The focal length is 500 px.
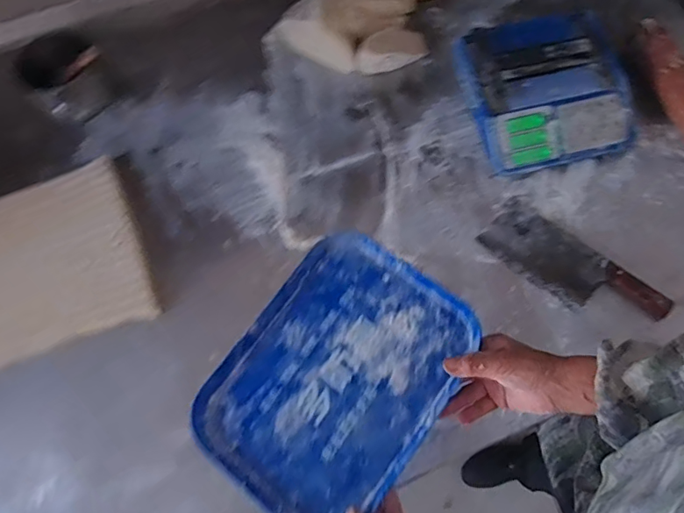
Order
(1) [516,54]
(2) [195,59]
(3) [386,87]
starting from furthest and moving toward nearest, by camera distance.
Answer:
(2) [195,59], (3) [386,87], (1) [516,54]

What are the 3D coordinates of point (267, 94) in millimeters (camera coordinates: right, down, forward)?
(-137, -320, 1004)

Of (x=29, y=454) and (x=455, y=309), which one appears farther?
(x=29, y=454)

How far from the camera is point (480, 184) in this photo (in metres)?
0.841

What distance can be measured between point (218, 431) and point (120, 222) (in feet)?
1.564

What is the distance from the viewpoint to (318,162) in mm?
921

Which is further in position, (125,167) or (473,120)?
(125,167)

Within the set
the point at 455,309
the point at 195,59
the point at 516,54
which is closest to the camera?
the point at 455,309

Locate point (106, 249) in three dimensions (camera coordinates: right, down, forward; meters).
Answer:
(-0.375, -0.014, 0.891)

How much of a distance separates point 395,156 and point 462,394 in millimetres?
495

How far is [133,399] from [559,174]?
2.617 ft

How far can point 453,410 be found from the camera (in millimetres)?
534

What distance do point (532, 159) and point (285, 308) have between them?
19.35 inches

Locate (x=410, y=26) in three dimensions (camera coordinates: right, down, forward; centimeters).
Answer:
(14.0, -45.8, 96.7)

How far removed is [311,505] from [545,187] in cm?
61.1

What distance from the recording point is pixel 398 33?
0.949 metres

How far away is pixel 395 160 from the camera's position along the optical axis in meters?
0.898

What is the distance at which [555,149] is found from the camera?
0.806 m

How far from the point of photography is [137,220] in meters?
0.930

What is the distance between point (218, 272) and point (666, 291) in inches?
29.01

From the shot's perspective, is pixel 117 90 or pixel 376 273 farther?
pixel 117 90

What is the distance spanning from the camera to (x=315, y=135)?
942 mm

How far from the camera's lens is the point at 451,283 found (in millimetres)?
818
